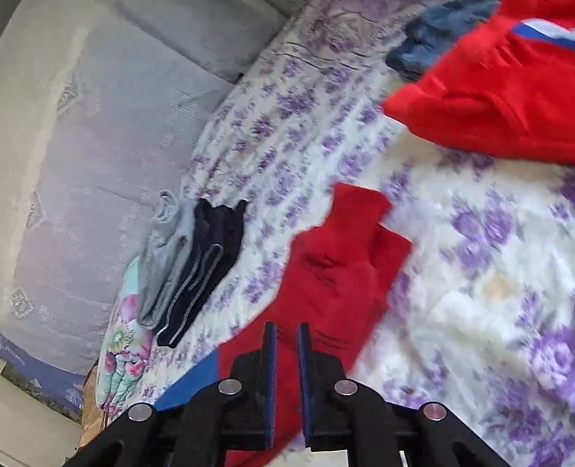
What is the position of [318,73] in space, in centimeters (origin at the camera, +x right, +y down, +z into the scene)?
(6.9, -35.8, 57.5)

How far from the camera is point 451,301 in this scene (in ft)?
0.440

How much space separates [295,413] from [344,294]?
0.083 metres

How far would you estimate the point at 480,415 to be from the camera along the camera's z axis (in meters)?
0.086

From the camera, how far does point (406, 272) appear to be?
174mm

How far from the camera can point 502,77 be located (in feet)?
0.415

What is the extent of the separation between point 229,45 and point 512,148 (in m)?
0.757

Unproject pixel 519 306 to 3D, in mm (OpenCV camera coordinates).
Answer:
(106, 30, 98)

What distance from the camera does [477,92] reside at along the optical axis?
144 millimetres

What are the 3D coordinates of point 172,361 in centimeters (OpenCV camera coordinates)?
(-22.2, 24.1, 48.8)

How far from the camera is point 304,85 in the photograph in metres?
0.583

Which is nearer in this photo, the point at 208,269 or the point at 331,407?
the point at 331,407

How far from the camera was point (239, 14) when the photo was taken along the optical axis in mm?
623

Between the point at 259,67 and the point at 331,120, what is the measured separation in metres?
0.360

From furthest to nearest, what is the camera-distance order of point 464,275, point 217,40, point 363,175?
point 217,40 → point 363,175 → point 464,275

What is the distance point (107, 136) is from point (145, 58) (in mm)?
263

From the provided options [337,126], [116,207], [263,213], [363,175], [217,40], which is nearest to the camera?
[363,175]

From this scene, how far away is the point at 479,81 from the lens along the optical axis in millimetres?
146

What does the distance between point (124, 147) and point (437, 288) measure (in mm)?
889

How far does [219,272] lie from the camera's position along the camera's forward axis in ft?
1.543

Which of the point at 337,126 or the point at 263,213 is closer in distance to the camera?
the point at 337,126

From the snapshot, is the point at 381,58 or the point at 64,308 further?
the point at 64,308

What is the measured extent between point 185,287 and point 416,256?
0.418 meters
